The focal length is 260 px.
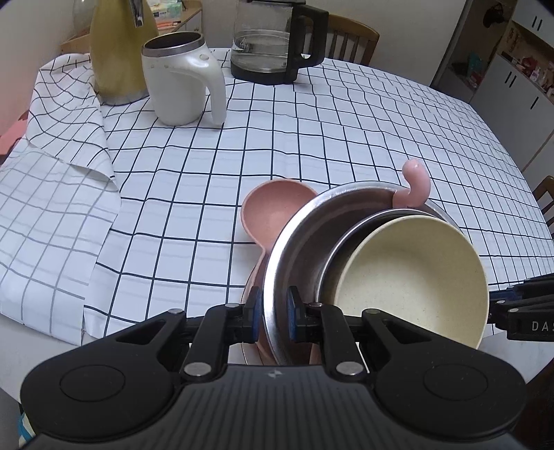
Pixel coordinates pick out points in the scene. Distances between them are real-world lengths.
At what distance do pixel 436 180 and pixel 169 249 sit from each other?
16.08 inches

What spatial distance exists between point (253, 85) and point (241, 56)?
64mm

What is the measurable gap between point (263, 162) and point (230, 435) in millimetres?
320

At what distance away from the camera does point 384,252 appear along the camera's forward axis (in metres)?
0.15

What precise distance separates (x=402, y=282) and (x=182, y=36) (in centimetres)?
40.9

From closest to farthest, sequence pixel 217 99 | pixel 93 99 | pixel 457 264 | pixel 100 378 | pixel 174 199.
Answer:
pixel 100 378, pixel 457 264, pixel 174 199, pixel 217 99, pixel 93 99

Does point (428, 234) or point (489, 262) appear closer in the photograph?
point (428, 234)

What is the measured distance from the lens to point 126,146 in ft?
1.07

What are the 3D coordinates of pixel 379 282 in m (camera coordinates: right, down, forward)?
(0.068, 0.034, 0.157)

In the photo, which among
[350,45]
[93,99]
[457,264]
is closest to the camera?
[457,264]

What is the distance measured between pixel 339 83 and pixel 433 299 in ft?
1.67

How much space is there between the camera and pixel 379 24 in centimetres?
89.3

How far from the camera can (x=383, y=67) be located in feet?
3.63

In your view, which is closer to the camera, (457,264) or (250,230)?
(457,264)

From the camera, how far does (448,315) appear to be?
5.46 inches

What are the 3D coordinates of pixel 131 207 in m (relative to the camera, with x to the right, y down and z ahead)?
(-0.170, -0.027, 0.274)

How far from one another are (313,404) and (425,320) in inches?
5.43

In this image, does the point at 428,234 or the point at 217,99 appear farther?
the point at 217,99

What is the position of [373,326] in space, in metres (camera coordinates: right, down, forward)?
(0.034, 0.033, 0.081)

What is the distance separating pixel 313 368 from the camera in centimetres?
6.1

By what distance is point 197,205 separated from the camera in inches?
11.31

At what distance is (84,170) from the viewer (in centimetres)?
26.7

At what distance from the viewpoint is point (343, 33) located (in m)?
0.96
